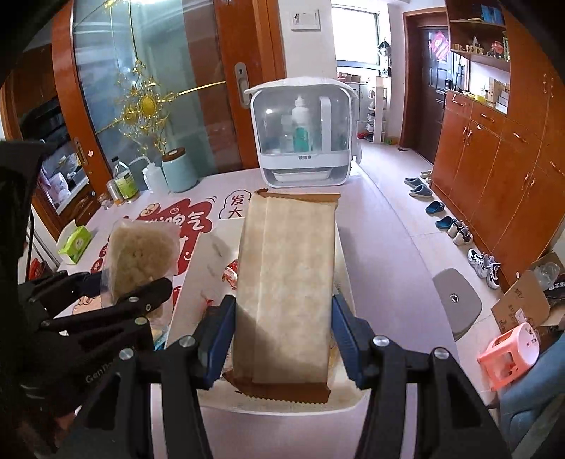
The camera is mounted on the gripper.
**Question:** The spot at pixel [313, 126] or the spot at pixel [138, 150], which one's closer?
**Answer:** Going with the spot at pixel [313, 126].

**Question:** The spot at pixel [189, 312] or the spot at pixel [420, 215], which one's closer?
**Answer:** Going with the spot at pixel [189, 312].

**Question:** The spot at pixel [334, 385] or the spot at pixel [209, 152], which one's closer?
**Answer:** Going with the spot at pixel [334, 385].

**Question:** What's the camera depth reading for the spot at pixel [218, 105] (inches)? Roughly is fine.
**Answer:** 23 inches or so.

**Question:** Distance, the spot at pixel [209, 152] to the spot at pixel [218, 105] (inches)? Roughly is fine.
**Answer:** The distance is about 7 inches.

